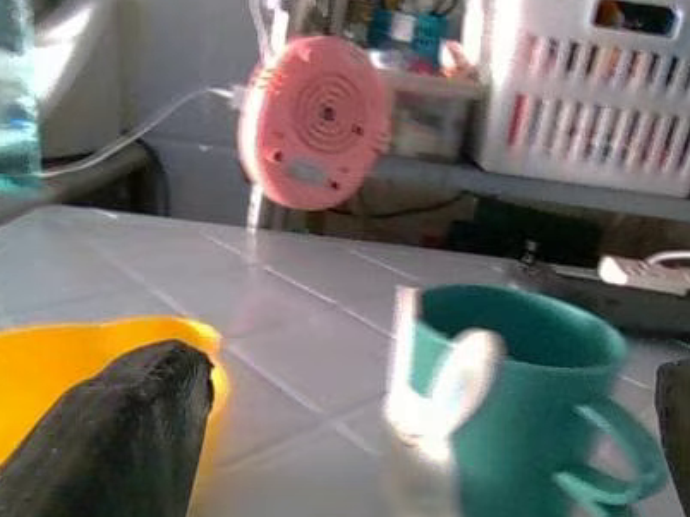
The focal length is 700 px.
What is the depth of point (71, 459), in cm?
6.6
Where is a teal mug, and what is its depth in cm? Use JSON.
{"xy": [498, 406], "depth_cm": 22.3}
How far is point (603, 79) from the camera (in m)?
0.64
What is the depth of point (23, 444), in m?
0.07
